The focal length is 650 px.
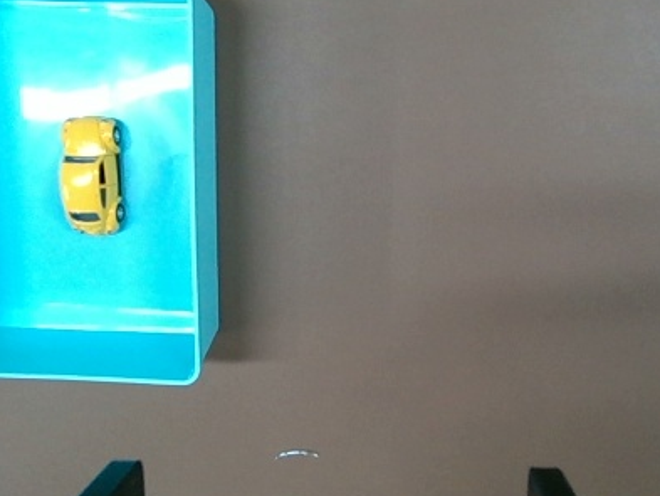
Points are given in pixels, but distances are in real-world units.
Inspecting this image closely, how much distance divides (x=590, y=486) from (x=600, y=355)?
139mm

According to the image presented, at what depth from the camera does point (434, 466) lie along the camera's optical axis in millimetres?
641

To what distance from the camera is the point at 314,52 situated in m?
0.577

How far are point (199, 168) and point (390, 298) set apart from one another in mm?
212

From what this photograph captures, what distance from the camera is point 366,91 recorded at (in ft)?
1.901

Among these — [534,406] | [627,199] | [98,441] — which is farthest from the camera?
[98,441]

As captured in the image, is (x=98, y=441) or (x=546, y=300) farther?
(x=98, y=441)

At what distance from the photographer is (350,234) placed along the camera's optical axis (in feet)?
1.985

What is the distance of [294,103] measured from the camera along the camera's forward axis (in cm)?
58.7

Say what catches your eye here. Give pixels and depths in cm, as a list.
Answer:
- scrap [298, 453]: 65.0 cm
- car [91, 175]: 57.6 cm
- bin [207, 167]: 56.4 cm

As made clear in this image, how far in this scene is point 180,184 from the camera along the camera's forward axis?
61.1 cm

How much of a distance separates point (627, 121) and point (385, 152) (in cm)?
21.9

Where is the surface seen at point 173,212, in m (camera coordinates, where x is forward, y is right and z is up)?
(0.616, -0.144, 0.033)

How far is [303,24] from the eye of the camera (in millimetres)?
574

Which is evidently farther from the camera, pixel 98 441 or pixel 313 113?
pixel 98 441

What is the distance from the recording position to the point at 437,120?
0.579 m

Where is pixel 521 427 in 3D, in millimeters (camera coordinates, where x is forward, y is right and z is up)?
(626, 189, -177)

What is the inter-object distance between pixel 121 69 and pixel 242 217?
0.168 meters
